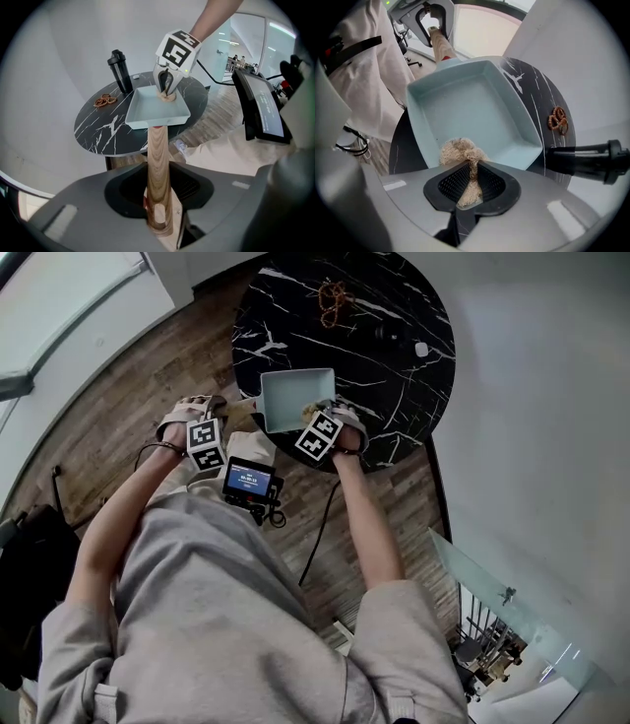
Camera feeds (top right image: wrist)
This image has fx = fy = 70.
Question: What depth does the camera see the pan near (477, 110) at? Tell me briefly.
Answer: In camera coordinates, the pan near (477, 110) has a depth of 133 millimeters.

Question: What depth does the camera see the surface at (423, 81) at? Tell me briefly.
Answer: In camera coordinates, the surface at (423, 81) has a depth of 98 millimeters.

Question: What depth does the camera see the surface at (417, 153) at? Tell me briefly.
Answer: In camera coordinates, the surface at (417, 153) has a depth of 102 millimeters.

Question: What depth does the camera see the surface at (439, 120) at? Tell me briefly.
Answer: In camera coordinates, the surface at (439, 120) has a depth of 119 millimeters.

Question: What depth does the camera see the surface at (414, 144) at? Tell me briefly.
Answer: In camera coordinates, the surface at (414, 144) has a depth of 104 millimeters.

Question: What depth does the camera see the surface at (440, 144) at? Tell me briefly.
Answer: In camera coordinates, the surface at (440, 144) has a depth of 113 millimeters.

